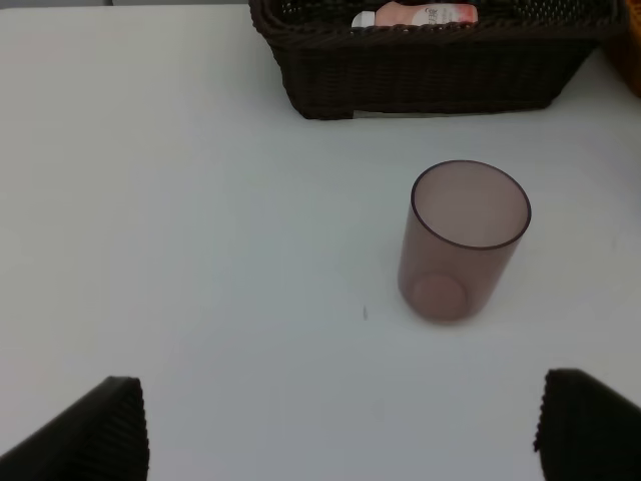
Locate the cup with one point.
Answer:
(464, 242)

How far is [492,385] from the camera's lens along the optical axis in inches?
15.11

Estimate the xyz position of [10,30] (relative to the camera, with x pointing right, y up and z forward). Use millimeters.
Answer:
(-302, 205, 587)

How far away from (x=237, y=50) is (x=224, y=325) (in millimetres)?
300

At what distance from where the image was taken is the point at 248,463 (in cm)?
34.9

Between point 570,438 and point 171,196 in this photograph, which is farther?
point 171,196

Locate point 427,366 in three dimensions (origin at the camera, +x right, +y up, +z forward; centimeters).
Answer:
(6.5, -7.8, 39.0)

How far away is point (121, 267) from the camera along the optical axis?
427 millimetres

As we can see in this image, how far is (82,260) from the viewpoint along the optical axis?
1.408ft

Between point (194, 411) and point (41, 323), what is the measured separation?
0.396ft

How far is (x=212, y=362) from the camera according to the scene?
0.39 metres

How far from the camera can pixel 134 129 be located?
51.2 centimetres

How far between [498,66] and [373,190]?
14.2cm

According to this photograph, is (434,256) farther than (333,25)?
No

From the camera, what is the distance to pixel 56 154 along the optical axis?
48.9 cm

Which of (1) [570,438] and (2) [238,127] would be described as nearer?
(1) [570,438]

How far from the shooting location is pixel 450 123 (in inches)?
21.08

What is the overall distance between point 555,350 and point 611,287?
0.237 ft
